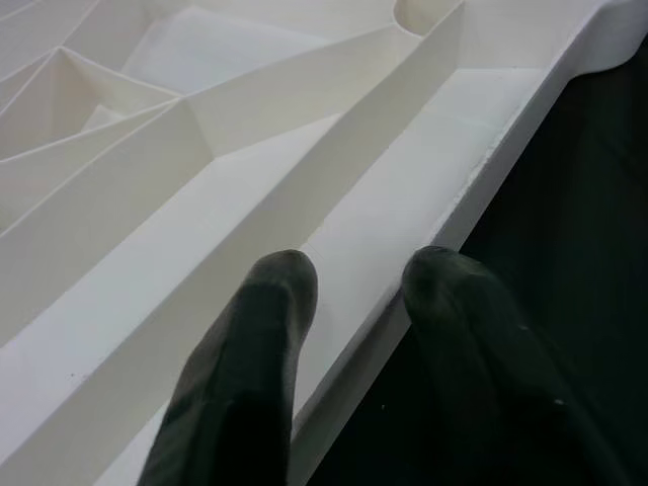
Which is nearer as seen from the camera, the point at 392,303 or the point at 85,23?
the point at 392,303

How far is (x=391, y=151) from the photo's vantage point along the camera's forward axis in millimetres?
178

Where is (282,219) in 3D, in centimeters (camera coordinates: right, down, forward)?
(-1.5, -0.8, 14.2)

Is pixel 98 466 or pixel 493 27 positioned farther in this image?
pixel 493 27

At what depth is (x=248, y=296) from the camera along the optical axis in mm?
71

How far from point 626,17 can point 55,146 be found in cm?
22.9

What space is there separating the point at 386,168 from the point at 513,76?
73mm

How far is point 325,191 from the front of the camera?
0.517 ft

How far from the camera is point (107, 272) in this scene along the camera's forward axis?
0.16 m

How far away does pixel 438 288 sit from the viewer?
0.08m

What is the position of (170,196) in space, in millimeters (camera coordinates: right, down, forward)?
(-69, -20, 182)

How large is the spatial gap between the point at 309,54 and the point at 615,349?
0.477ft

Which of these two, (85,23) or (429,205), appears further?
(85,23)

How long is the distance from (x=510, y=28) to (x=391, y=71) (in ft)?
0.18

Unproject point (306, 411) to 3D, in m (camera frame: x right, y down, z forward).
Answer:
(-0.005, 0.037, 0.090)

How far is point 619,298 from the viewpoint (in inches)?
4.92

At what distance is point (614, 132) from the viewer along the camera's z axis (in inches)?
6.43

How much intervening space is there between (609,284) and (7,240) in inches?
7.65

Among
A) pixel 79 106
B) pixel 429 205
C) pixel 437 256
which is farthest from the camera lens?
pixel 79 106

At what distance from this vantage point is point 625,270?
12.9 centimetres

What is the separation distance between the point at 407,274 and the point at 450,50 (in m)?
0.14

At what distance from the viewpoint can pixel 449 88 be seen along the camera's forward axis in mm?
188

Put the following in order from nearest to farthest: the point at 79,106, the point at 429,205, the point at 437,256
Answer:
the point at 437,256, the point at 429,205, the point at 79,106
